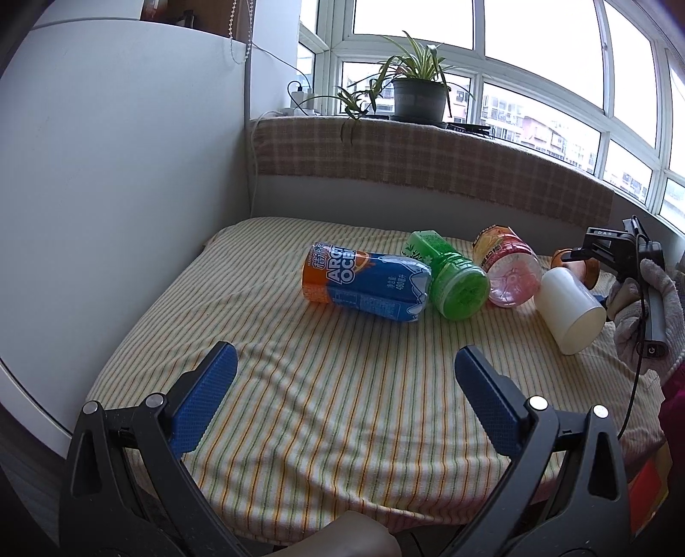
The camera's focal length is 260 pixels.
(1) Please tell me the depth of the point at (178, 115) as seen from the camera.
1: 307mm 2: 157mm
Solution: 1: 307mm
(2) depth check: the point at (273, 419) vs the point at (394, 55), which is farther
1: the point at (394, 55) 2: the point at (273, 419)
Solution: 1: the point at (394, 55)
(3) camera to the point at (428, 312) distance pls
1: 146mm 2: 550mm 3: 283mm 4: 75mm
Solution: 3: 283mm
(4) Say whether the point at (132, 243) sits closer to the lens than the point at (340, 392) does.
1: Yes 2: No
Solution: 2: No
